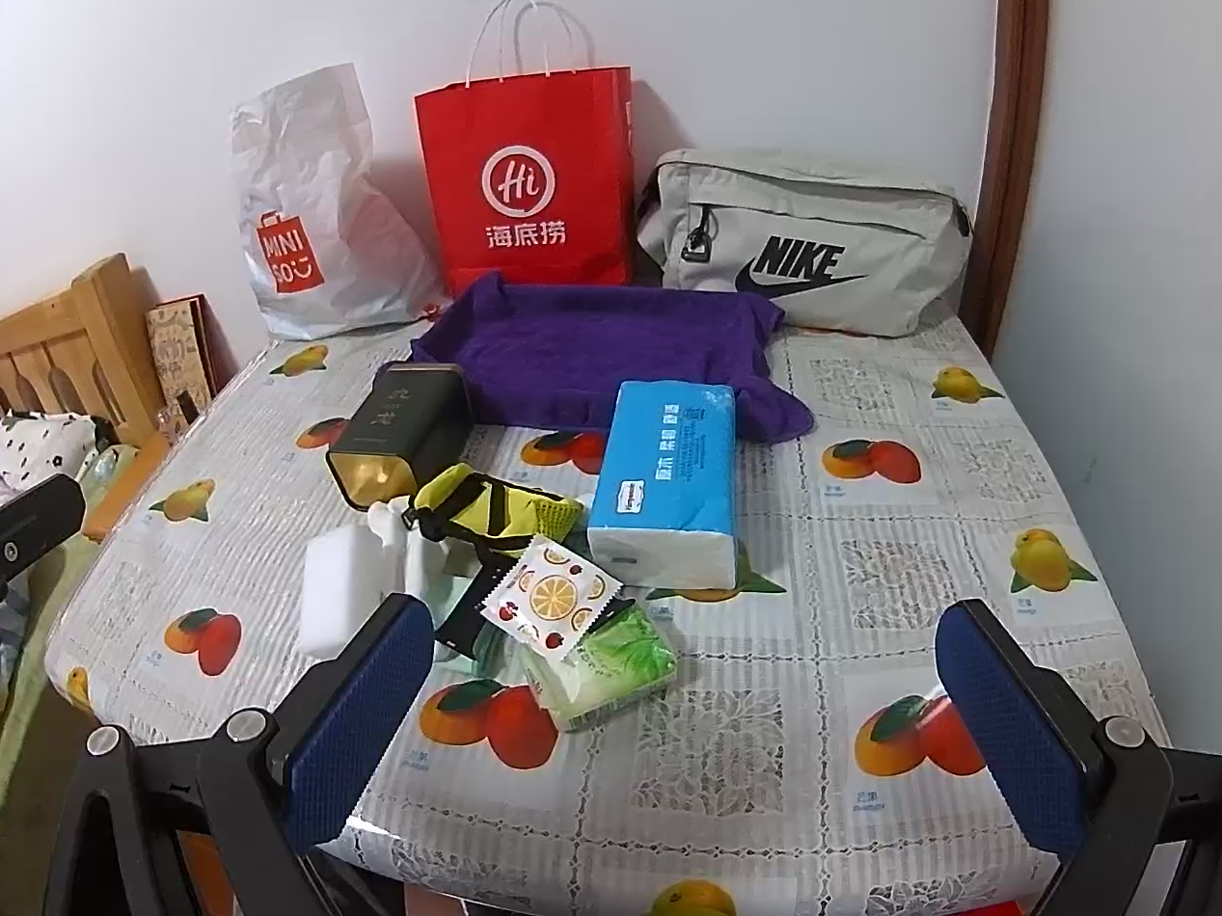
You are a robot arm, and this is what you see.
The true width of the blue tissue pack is 85 millimetres.
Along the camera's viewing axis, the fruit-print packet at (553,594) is 328 millimetres out.
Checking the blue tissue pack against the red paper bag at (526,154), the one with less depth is the blue tissue pack.
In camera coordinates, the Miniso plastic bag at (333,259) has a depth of 562 millimetres.
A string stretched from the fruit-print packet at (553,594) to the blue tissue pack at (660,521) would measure 76 millimetres.
